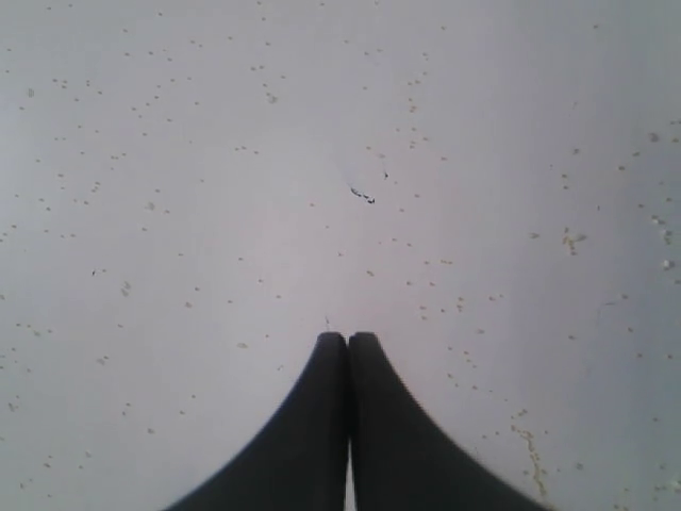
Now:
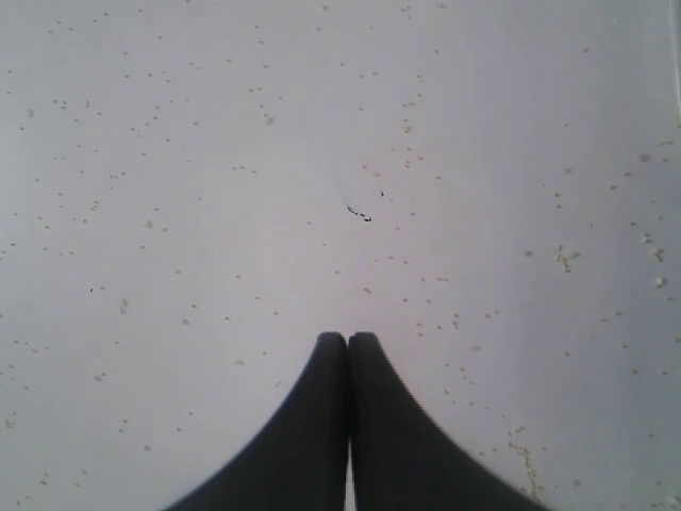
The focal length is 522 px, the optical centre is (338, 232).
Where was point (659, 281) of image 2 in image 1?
[666, 264]
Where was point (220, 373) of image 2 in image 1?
[223, 355]
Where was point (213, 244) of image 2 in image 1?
[215, 226]
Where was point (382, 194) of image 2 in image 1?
[386, 175]
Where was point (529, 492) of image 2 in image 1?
[532, 476]
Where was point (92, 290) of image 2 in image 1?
[93, 272]
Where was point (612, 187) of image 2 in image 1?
[620, 169]
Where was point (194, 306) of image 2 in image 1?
[196, 288]
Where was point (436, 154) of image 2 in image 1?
[441, 136]
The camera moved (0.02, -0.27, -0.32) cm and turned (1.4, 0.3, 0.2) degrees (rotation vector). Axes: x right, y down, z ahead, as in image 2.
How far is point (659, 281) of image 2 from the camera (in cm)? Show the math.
In image 1: (666, 264)
Lens distortion: small
Corrected for the turn = (666, 264) rotated by (-1.4, -0.3, -0.2) degrees = (663, 276)
Parallax in y = 276 - 281 = -5 px, too small to triangulate
Depth ~ 25.0 cm
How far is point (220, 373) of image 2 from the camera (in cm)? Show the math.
In image 1: (223, 355)
Lens distortion: small
Corrected for the turn = (223, 355) rotated by (-1.4, -0.3, -0.2) degrees = (220, 369)
Parallax in y = 369 - 373 = -4 px, too small to triangulate
Depth ~ 29.3 cm
